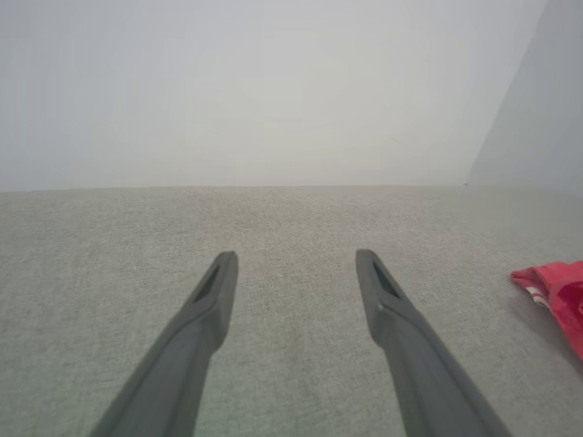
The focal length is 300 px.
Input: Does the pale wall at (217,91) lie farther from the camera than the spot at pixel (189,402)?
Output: Yes
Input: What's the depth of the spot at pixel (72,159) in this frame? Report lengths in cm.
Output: The depth is 43.3 centimeters.
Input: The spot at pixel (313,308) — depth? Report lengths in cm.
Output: Looks like 18.7 centimeters.
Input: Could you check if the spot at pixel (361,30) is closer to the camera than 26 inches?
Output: Yes
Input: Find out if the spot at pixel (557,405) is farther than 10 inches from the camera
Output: No
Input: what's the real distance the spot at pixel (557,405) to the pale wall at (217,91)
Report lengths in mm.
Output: Roughly 482 millimeters in a straight line.
